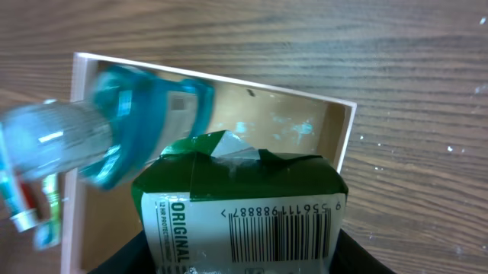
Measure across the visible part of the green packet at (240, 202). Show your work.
Real span ≈ 5.3 cm
Endpoints: (135, 202), (345, 202)
Span in the image = 345 - 135 = 210 px
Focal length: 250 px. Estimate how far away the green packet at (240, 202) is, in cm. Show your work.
Depth = focal length × real span / span in the image = 250 × 5.3 / 210 = 6.3 cm
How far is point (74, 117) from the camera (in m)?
0.108
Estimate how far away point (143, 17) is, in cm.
26.7
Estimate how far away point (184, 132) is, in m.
0.206
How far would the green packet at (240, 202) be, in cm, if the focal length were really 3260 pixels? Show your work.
Depth = focal length × real span / span in the image = 3260 × 5.3 / 210 = 82.3 cm
